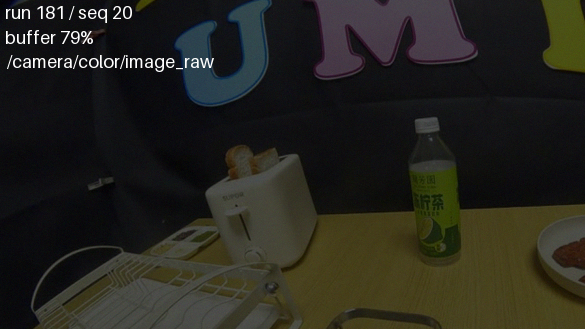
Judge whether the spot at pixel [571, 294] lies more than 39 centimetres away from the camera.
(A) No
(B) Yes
(A)
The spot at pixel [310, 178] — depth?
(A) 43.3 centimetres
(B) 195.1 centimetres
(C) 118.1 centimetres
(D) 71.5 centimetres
(D)
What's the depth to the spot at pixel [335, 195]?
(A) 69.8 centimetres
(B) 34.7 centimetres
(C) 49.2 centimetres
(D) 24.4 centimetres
(A)
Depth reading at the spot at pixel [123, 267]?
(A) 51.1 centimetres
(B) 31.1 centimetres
(A)
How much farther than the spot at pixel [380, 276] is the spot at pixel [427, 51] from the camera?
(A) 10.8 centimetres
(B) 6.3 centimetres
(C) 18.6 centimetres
(C)
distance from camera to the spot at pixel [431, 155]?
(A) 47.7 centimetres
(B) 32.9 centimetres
(B)
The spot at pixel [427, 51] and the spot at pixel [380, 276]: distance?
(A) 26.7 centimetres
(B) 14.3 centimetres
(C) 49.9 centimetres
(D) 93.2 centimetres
(C)
